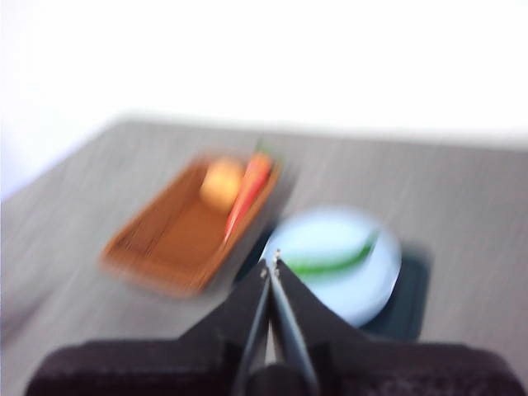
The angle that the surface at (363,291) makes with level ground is 8°.
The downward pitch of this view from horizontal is 39°.
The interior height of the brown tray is 2.1 in.
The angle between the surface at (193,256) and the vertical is 89°.
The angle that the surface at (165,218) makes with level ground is 71°.
